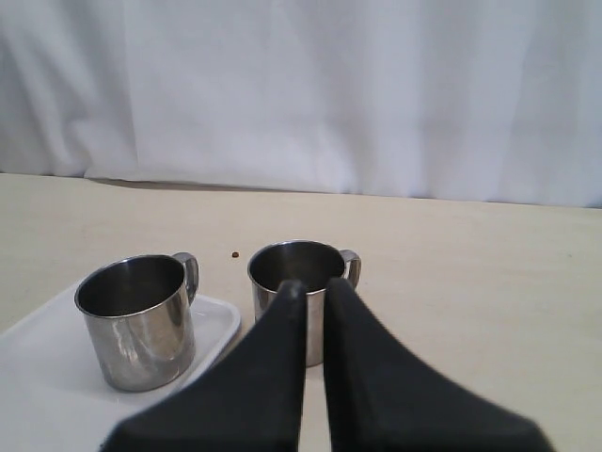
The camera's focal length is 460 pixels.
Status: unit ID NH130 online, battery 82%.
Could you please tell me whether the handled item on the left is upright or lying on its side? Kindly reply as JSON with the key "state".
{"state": "upright"}

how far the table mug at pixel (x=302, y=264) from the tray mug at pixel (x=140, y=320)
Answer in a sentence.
The straight-line distance between the table mug at pixel (x=302, y=264) and the tray mug at pixel (x=140, y=320) is 15.2 cm.

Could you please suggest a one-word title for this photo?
Mugs

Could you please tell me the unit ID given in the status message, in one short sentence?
The unit ID is NH130.

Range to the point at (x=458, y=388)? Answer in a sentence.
In this image, the depth of the point at (x=458, y=388) is roughly 6.8 cm.

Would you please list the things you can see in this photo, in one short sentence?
There are two shiny metal mugs, a white tray, a pale tabletop, a white fabric backdrop and dark gripper fingers.

